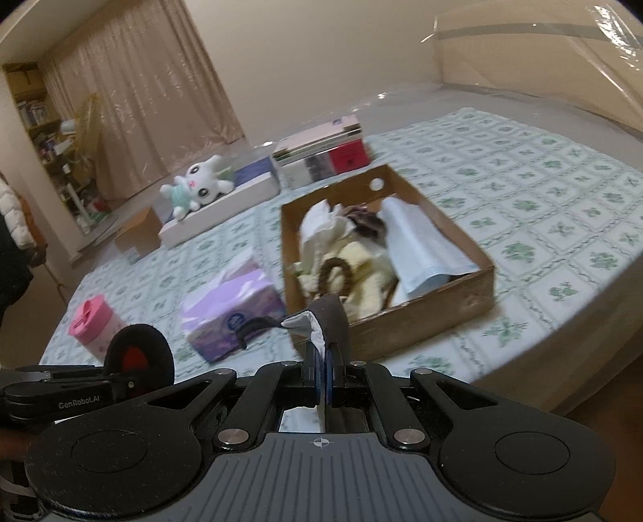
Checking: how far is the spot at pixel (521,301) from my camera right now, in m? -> About 0.288 metres from the camera.
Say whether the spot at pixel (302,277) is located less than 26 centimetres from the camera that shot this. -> nope
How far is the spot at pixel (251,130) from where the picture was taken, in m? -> 1.431 metres or so.
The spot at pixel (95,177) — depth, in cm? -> The spot at pixel (95,177) sits about 189.5 centimetres away.
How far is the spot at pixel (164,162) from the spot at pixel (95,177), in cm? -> Estimated: 66.1 centimetres.
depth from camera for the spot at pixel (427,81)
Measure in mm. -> The camera is 1415 millimetres from the spot at pixel (427,81).
